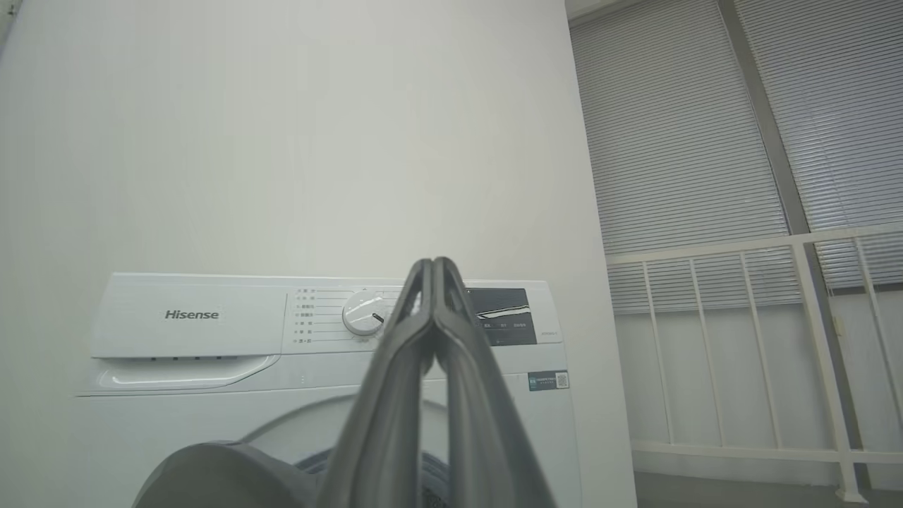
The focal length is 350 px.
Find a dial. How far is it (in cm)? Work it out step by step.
Position in the image: (365, 312)
Opposite edges: (348, 329), (381, 296)
Size in the image = √((381 - 348)² + (329 - 296)²) = 47 px
Actual size ≈ 5.7 cm
Depth = focal length · actual size / size in the image = 350 · 5.7 / 47 = 42.4 cm
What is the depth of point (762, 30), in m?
1.25
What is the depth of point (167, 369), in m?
0.37
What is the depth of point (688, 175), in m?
1.40
